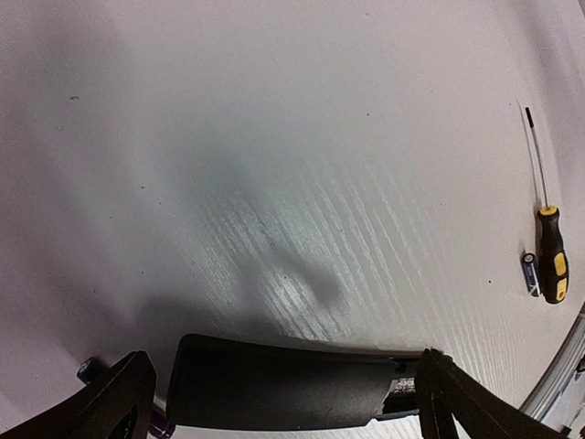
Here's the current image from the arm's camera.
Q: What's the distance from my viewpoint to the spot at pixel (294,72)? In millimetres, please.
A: 108 millimetres
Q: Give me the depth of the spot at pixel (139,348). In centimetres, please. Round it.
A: 10 centimetres
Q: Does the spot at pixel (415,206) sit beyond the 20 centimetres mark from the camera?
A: No
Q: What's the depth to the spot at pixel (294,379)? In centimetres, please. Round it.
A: 11 centimetres
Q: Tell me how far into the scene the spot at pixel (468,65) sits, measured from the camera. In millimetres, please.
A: 140 millimetres
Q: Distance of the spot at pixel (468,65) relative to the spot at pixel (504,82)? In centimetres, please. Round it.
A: 4 centimetres
